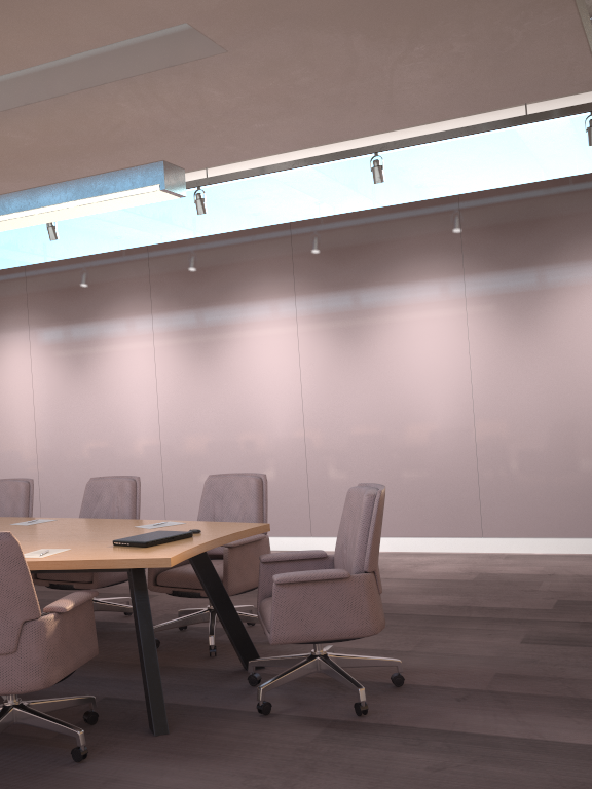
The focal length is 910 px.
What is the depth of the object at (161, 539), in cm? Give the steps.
Opposite edges: (119, 546), (192, 530)
Physical size ≈ 35.9 cm
Size in pixels = √((192 − 119)² + (546 − 530)²) = 75 px
Depth = focal length × physical size ÷ size in pixels = 910 × 35.9 ÷ 75 = 435.6 cm
